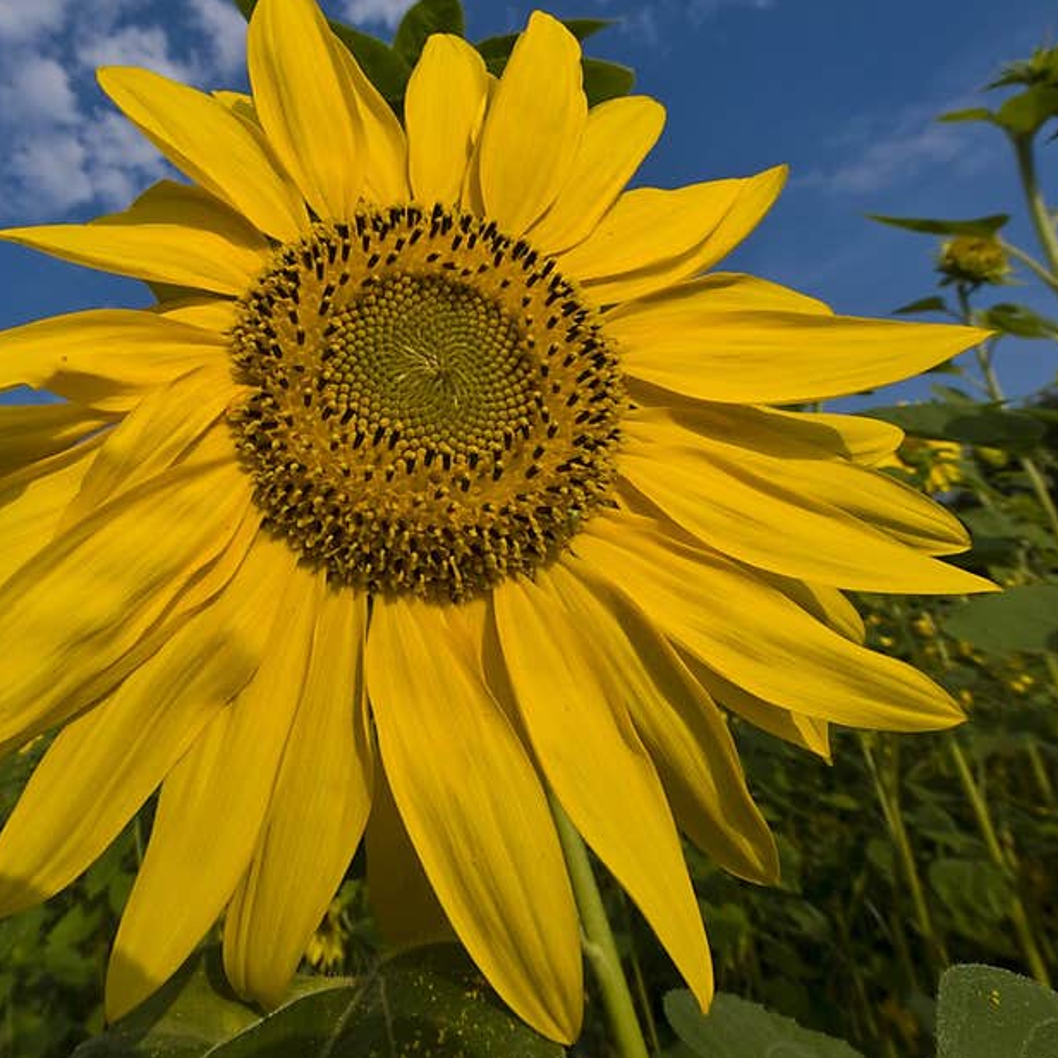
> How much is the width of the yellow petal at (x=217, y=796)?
Just about 2.4 centimeters.
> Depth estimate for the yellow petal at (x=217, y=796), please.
It's roughly 28.1 centimeters from the lens.
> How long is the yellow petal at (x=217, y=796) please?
Around 11.2 centimeters, longest side.
